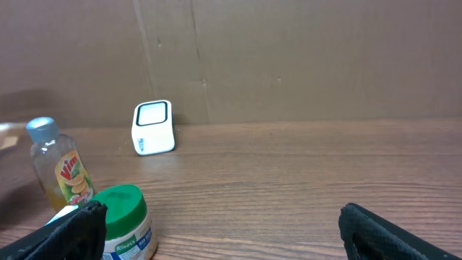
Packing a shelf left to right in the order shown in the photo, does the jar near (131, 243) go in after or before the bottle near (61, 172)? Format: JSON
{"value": "after"}

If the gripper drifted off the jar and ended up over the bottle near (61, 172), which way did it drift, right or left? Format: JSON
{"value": "left"}

